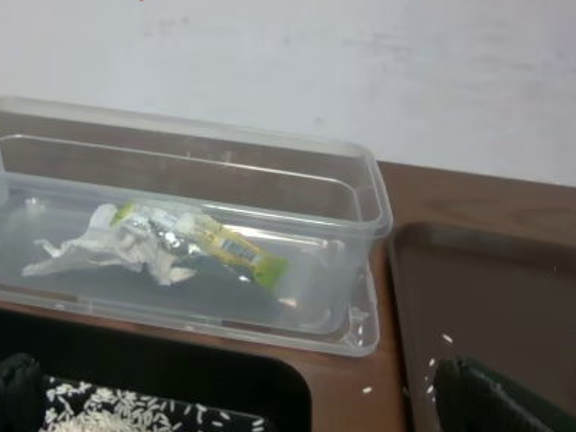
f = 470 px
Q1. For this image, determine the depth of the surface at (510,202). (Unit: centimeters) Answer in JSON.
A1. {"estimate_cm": 56.9}

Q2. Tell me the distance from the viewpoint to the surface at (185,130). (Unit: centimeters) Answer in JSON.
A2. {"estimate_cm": 38.1}

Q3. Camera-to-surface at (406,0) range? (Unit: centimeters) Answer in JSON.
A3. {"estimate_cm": 53.5}

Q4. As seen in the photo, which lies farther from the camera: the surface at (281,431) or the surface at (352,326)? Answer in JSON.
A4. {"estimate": "surface at (352,326)"}

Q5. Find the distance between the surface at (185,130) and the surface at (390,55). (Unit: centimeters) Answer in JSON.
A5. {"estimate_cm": 29.9}

